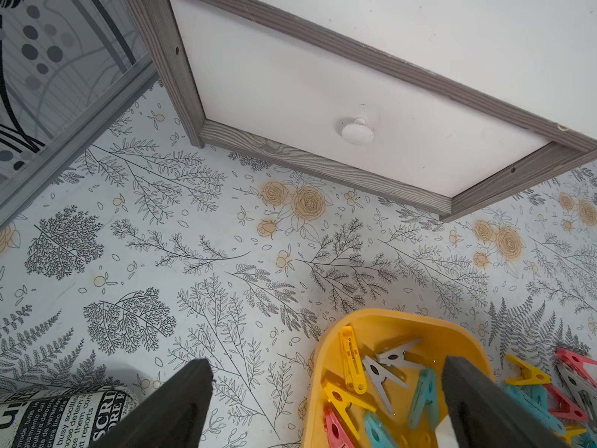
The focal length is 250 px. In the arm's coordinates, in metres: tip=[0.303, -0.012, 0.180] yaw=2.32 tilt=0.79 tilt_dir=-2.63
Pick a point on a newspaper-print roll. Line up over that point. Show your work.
Newspaper-print roll: at (38, 415)
Where the gripper would land: (284, 330)
Gap right in the picture ≈ -0.172 m
Gap up in the picture ≈ -0.047 m
Picture right, in the arm's axes = (cos(yaw), sin(yaw)) = (cos(2.32), sin(2.32)) = (-0.681, 0.732)
Picture up, in the arm's axes = (-sin(yaw), cos(yaw)) = (-0.732, -0.681)
Move = gap right · picture right + gap up · picture up = -0.172 · (-0.681, 0.732) + (-0.047) · (-0.732, -0.681) = (0.152, -0.094) m
New position = tip + move = (0.303, -0.012) + (0.152, -0.094) = (0.455, -0.106) m
Distance to move = √(0.152² + (-0.094)²) = 0.179 m
Lined up already (within 0.02 m)? 0.179 ≥ 0.02, so no
